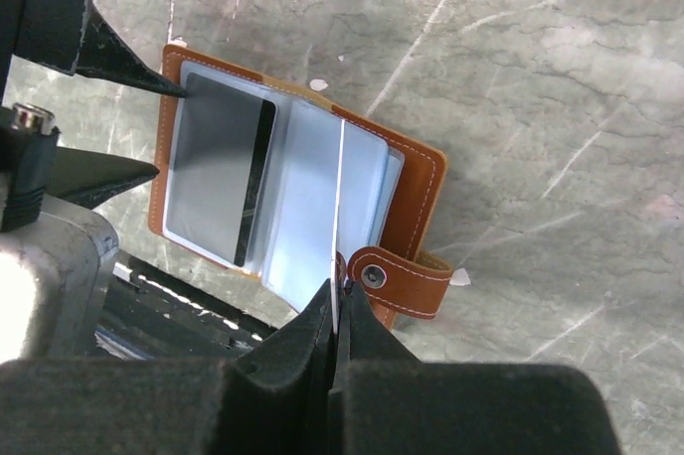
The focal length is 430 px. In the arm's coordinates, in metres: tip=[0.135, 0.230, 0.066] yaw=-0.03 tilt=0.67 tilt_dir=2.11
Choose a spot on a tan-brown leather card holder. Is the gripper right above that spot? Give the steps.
Tan-brown leather card holder: at (409, 291)
Going straight down, the gripper lands at: (389, 246)
Error right in the image ≈ 0.017 m
Error up in the image ≈ -0.006 m
Image right, in the arm's axes = (cos(yaw), sin(yaw)) = (cos(-0.03), sin(-0.03)) = (1.000, -0.030)
Image up, in the arm's axes = (-sin(yaw), cos(yaw)) = (0.030, 1.000)
Move = error right × image right + error up × image up = 0.017 × (1.000, -0.030) + (-0.006) × (0.030, 1.000) = (0.017, -0.007) m
Target = tip + move = (0.135, 0.230) + (0.017, -0.007) = (0.152, 0.223) m
Distance to move = √(0.017² + (-0.007)²) = 0.018 m
Lined up (within 0.02 m)? 0.018 < 0.02, so yes
